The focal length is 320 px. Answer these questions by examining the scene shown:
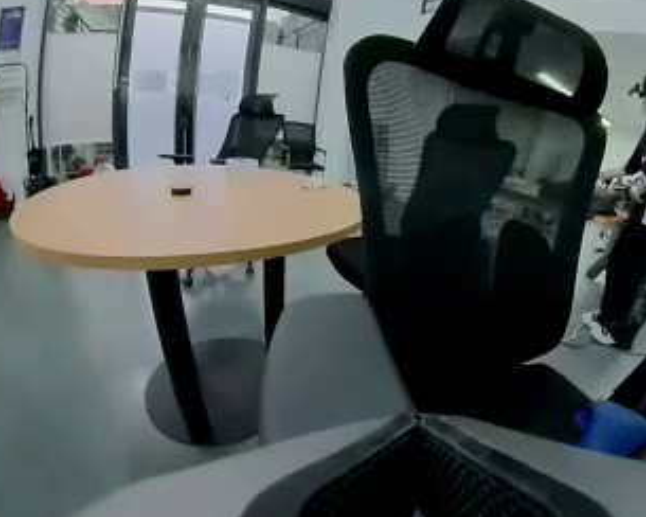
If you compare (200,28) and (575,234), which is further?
(200,28)

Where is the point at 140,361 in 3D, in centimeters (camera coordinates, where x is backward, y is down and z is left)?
(-139.3, 44.6, 83.3)

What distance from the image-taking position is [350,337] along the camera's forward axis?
0.224 m

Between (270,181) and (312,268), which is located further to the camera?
(312,268)

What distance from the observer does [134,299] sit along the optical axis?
1851mm

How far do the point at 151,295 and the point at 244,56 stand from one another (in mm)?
4090

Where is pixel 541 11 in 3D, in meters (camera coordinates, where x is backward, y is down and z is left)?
(-0.376, -0.432, -0.338)

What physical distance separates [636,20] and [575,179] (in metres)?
3.190

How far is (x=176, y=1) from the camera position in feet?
10.551

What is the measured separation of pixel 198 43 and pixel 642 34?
4.755 m

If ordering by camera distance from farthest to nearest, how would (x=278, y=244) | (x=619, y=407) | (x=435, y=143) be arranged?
(x=278, y=244) > (x=435, y=143) > (x=619, y=407)

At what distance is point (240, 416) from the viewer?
3.705ft

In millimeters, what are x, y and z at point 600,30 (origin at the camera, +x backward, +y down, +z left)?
(-1867, -2229, -2417)

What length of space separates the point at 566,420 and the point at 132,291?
7.226ft

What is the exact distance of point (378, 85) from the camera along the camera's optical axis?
42.6cm

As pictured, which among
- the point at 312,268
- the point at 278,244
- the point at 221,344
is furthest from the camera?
the point at 312,268

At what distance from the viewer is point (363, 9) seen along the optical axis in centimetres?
385.5

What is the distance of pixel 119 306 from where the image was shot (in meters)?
1.782

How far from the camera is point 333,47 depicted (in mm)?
4061

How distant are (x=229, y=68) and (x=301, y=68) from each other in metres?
0.994

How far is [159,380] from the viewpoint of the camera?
1275 millimetres

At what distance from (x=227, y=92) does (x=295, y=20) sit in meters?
1.353
